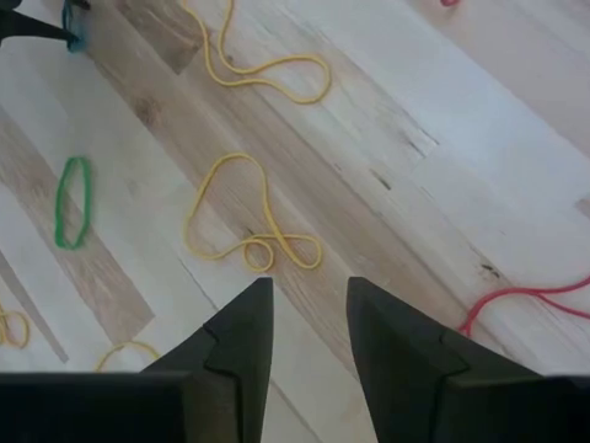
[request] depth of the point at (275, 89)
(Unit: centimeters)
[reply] around 26.2 cm
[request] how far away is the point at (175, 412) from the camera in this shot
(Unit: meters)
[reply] around 0.035 m
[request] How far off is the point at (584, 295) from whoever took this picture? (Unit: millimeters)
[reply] around 214 mm
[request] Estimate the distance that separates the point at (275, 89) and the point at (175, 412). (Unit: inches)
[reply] around 9.8 in
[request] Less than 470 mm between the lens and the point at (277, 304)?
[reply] yep
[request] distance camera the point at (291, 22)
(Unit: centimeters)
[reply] around 25.9 cm
